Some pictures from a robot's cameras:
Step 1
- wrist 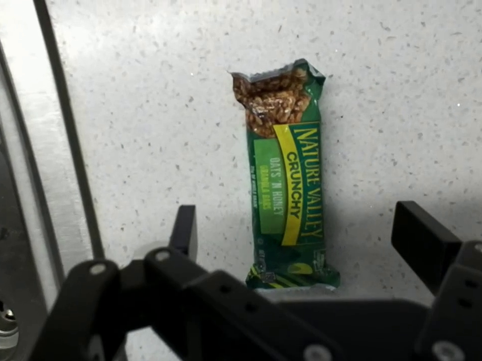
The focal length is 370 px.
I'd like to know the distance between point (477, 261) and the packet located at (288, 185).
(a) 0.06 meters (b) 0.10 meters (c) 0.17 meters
(b) 0.10 meters
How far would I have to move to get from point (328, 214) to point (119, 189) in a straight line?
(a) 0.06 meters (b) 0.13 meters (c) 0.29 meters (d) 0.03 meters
(b) 0.13 meters
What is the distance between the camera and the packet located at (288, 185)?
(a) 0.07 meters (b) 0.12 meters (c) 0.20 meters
(c) 0.20 meters
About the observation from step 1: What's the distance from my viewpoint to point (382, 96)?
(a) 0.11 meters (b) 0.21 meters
(b) 0.21 meters
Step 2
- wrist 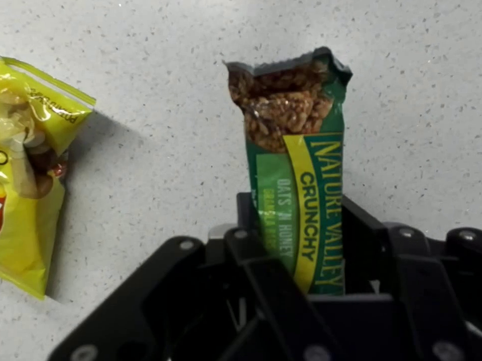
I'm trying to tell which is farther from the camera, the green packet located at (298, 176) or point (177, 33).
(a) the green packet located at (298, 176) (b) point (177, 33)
(b) point (177, 33)
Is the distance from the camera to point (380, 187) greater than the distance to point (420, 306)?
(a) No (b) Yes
(b) Yes
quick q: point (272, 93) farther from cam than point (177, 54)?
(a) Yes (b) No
(b) No
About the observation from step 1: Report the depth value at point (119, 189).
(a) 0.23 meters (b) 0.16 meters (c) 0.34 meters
(a) 0.23 meters
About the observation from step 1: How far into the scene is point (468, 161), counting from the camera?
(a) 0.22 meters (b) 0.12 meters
(a) 0.22 meters
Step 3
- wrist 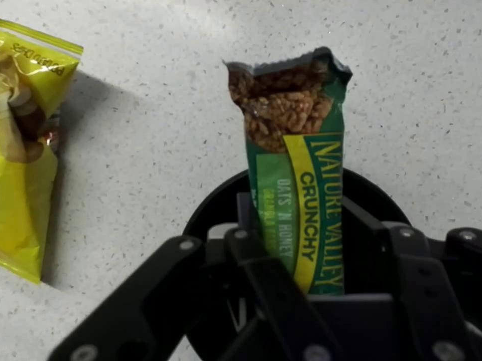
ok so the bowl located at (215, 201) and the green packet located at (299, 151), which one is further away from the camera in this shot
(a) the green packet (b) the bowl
(b) the bowl
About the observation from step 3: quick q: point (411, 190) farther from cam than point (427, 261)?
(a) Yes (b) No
(a) Yes
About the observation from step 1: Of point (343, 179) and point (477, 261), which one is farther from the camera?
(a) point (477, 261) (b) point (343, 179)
(b) point (343, 179)
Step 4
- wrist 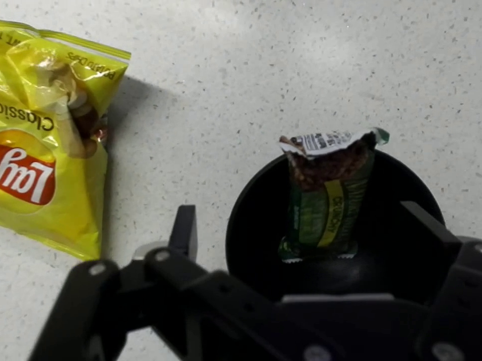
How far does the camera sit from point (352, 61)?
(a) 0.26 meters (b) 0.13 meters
(a) 0.26 meters
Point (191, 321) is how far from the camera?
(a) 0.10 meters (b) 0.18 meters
(a) 0.10 meters
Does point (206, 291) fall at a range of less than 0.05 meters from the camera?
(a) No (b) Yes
(a) No
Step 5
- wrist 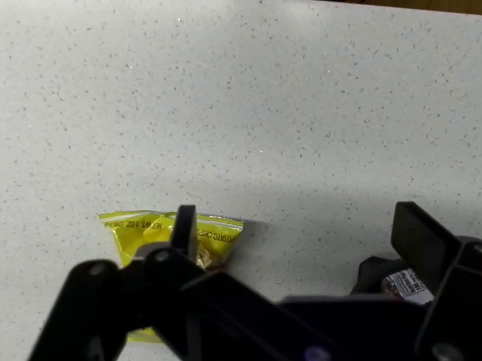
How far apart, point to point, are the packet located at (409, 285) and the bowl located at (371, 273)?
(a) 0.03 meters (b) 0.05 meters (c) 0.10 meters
(b) 0.05 meters
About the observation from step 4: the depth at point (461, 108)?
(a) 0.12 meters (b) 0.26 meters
(b) 0.26 meters
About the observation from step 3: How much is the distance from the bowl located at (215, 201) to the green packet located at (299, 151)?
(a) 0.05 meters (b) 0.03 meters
(a) 0.05 meters
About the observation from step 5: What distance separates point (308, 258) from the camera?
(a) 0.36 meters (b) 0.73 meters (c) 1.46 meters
(a) 0.36 meters
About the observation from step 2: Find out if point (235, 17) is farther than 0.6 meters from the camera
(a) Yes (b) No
(b) No
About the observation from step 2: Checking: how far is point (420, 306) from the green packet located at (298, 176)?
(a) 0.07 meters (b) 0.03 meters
(a) 0.07 meters
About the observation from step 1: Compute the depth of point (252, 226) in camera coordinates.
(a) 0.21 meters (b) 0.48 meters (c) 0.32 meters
(a) 0.21 meters
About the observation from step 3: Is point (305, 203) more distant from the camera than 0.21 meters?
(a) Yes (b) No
(b) No
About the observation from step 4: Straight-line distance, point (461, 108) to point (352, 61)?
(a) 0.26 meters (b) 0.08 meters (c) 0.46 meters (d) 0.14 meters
(b) 0.08 meters
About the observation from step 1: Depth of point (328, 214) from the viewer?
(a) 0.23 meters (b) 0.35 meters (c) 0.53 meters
(a) 0.23 meters
